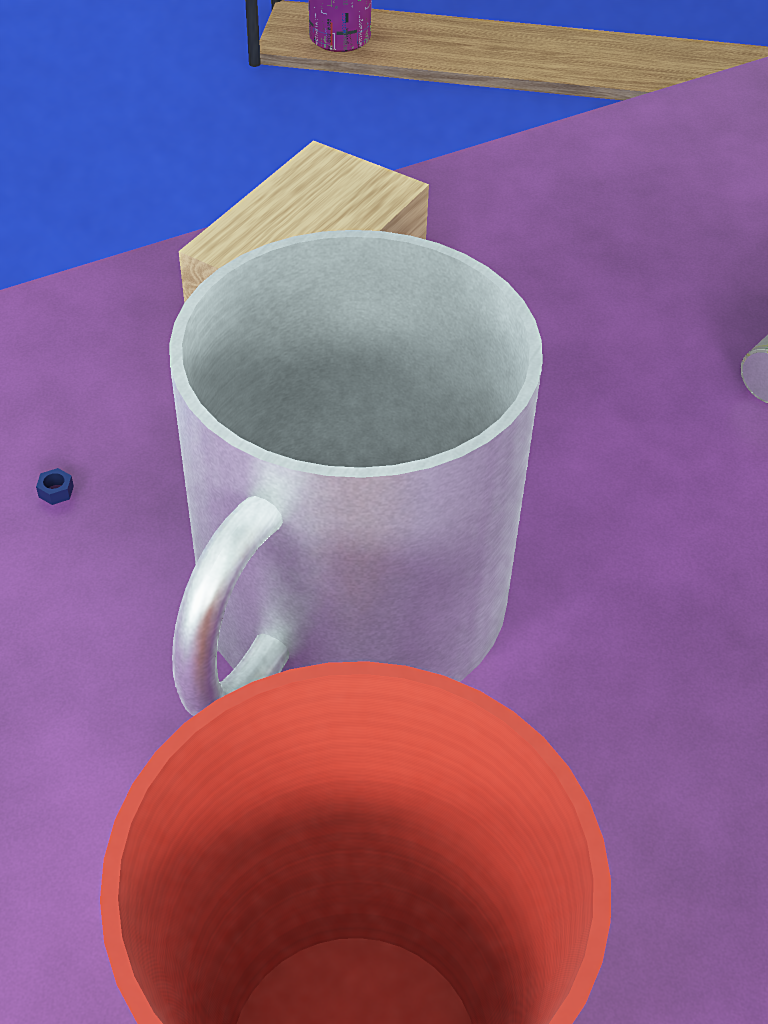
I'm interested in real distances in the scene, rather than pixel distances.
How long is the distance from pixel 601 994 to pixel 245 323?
0.618 ft

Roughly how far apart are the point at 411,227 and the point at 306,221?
0.131 ft

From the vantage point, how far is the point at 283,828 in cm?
28.1

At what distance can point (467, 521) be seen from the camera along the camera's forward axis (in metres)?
0.315

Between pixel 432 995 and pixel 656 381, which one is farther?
pixel 656 381

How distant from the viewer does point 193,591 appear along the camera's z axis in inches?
11.45

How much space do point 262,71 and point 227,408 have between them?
164.5 centimetres

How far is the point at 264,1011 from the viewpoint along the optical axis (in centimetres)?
30.2

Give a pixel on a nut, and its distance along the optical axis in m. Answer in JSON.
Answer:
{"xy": [52, 480], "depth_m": 0.411}

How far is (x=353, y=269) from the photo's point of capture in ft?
1.167

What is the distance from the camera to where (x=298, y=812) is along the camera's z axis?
28.0cm

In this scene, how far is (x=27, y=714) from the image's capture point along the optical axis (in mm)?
357

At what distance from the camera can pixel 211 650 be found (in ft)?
0.972

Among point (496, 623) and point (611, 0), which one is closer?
point (496, 623)

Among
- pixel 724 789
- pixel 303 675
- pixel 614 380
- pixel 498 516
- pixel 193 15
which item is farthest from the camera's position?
pixel 193 15

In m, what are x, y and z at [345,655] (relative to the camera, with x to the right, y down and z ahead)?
(-0.010, 0.036, 0.340)

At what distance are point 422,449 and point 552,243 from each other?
14.0 centimetres

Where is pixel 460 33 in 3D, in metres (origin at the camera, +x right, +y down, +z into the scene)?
(0.111, -0.695, 1.944)
